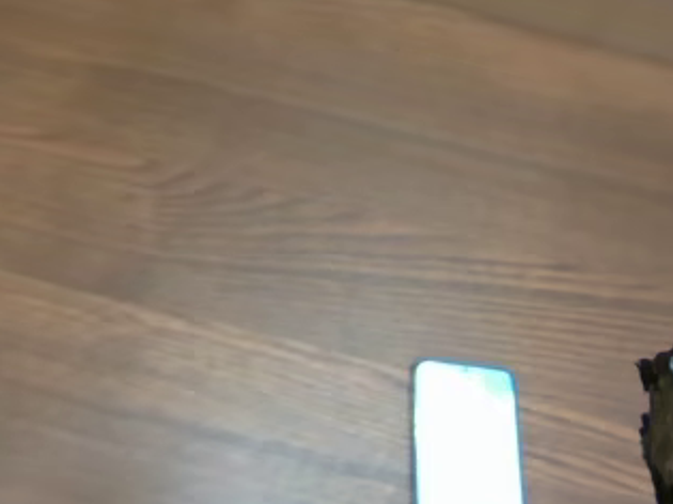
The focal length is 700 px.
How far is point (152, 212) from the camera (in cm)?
55.3
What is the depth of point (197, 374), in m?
0.496
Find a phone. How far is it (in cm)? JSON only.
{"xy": [468, 479], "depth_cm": 48.3}
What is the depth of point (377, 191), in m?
0.591
